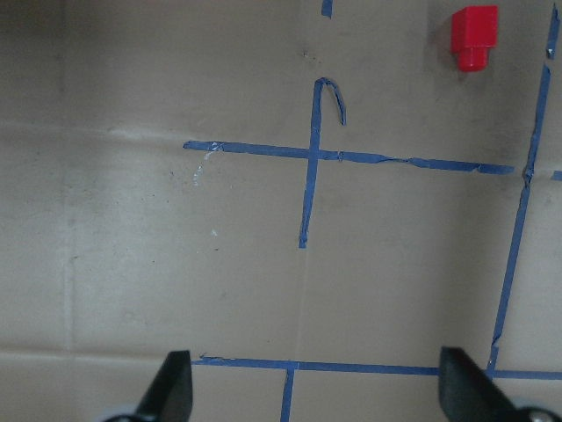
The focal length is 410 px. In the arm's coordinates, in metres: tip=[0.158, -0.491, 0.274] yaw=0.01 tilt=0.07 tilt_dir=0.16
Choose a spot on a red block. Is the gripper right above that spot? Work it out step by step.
Red block: at (473, 32)
Spot straight below the gripper: (277, 238)
Gap right in the picture ≈ 0.188 m
Gap up in the picture ≈ 0.197 m
Picture right, in the arm's axes = (cos(yaw), sin(yaw)) = (cos(0.01), sin(0.01)) = (1.000, 0.010)
Picture up, in the arm's axes = (-sin(yaw), cos(yaw)) = (-0.010, 1.000)
Move = gap right · picture right + gap up · picture up = 0.188 · (1.000, 0.010) + 0.197 · (-0.010, 1.000) = (0.186, 0.199) m
Target = tip + move = (0.158, -0.491) + (0.186, 0.199) = (0.344, -0.292) m
Distance to move = √(0.186² + 0.199²) = 0.272 m
Lined up (within 0.02 m)? 0.272 ≥ 0.02, so no
